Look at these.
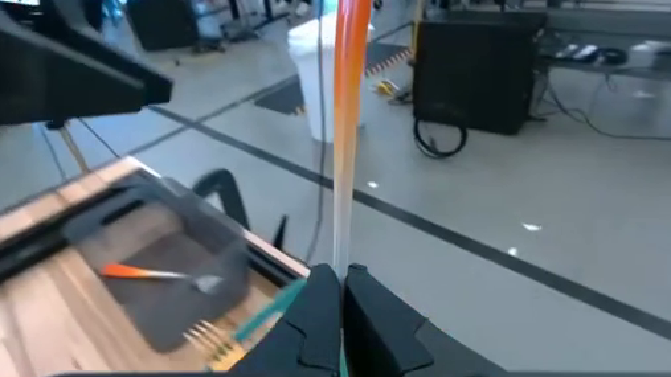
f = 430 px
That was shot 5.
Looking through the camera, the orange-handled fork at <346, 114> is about 8.8 cm away.
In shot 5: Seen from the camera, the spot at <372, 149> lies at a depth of 239.3 cm.
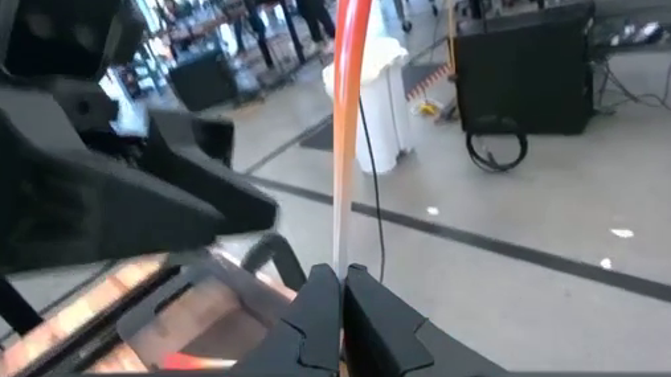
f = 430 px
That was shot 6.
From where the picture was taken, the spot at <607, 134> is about 211.7 cm away.
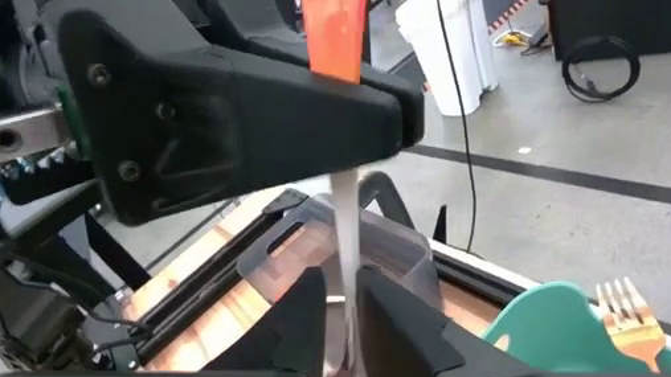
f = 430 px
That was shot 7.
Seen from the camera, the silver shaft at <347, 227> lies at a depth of 10.5 cm.
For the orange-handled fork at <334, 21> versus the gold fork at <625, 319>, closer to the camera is the orange-handled fork.
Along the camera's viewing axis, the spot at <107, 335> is 54.1 cm out.
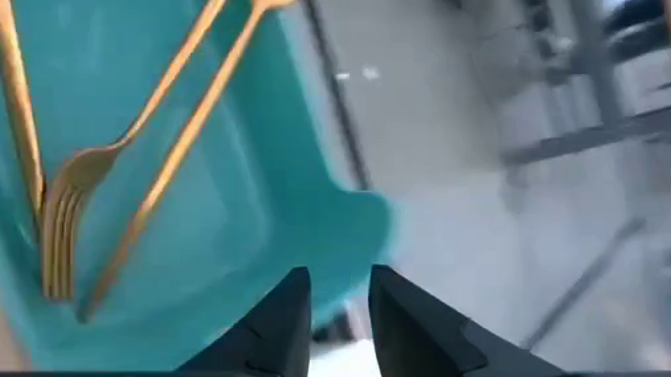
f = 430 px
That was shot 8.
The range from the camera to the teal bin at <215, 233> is 20.9 cm.
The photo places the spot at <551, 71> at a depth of 236.2 cm.
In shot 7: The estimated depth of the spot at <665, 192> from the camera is 144.3 cm.
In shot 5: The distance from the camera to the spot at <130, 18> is 427.5 cm.
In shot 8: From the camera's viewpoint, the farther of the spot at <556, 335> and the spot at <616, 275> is the spot at <616, 275>.
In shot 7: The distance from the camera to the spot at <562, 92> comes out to 211.4 cm.
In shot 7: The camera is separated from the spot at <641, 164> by 157.2 cm.
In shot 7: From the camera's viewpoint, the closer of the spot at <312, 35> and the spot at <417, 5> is the spot at <312, 35>.
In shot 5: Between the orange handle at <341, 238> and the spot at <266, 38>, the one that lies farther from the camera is the spot at <266, 38>.
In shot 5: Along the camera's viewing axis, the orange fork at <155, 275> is 48.8 cm out.
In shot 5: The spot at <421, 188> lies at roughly 204.4 cm from the camera.
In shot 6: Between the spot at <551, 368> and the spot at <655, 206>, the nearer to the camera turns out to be the spot at <551, 368>.
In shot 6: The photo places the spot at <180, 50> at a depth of 459.6 cm.
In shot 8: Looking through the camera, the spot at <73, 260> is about 16.3 cm away.
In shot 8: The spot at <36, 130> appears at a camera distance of 16.5 cm.
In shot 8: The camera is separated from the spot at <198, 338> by 15.1 cm.
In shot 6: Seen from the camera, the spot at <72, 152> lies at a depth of 12.2 cm.
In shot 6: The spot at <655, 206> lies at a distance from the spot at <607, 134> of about 58.2 cm.
